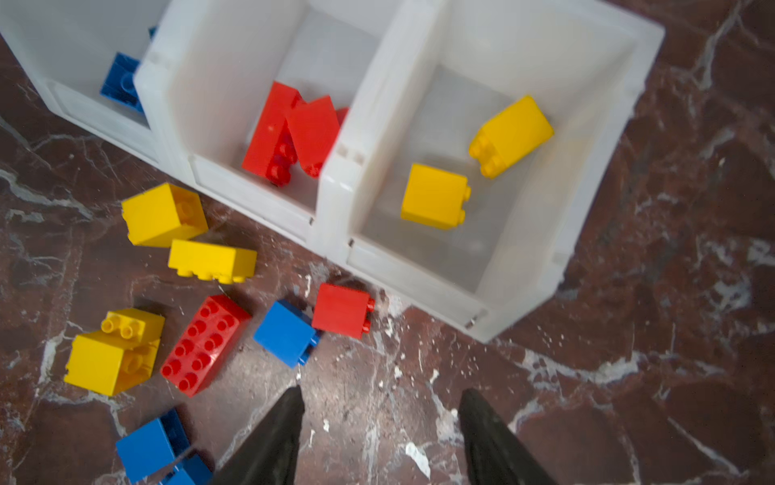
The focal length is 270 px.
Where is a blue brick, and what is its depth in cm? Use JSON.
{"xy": [286, 334], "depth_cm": 20.4}
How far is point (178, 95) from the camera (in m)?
0.161
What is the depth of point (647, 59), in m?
0.140
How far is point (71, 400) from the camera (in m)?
0.227
